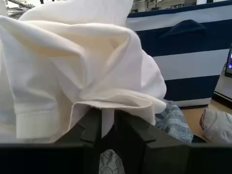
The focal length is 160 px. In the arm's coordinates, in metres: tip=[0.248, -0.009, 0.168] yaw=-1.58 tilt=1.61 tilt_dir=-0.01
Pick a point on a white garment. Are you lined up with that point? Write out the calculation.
White garment: pixel (69, 63)
Going straight down, the gripper lands at: (108, 113)
Offset right in the picture ≈ -0.023 m
Offset up in the picture ≈ 0.006 m
Picture right, in the arm's axes = (cos(yaw), sin(yaw)) = (cos(-1.58), sin(-1.58)) = (-0.009, -1.000)
Picture up, in the arm's axes = (-sin(yaw), cos(yaw)) = (1.000, -0.009)
Move = offset right × picture right + offset up × picture up = -0.023 × (-0.009, -1.000) + 0.006 × (1.000, -0.009) = (0.006, 0.023) m
Goal = tip + move = (0.248, -0.009) + (0.006, 0.023) = (0.254, 0.014) m
Length of the move = √(0.006² + 0.023²) = 0.024 m
Lined up (within 0.02 m)? 0.024 ≥ 0.02, so no
